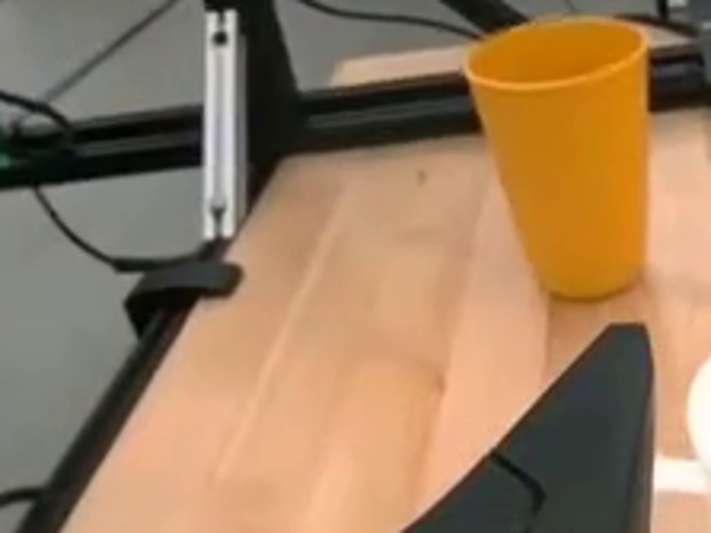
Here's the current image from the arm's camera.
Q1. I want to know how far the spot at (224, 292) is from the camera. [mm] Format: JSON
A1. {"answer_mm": 592}

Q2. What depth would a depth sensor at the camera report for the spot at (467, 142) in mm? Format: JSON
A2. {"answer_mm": 696}

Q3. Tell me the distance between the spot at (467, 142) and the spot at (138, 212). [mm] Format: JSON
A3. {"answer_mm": 235}

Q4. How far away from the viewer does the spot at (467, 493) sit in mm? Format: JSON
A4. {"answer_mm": 70}

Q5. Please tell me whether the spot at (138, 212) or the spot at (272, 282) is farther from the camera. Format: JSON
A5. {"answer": "spot at (138, 212)"}

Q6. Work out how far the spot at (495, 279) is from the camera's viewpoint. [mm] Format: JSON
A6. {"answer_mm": 540}

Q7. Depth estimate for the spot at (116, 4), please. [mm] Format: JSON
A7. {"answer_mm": 3722}

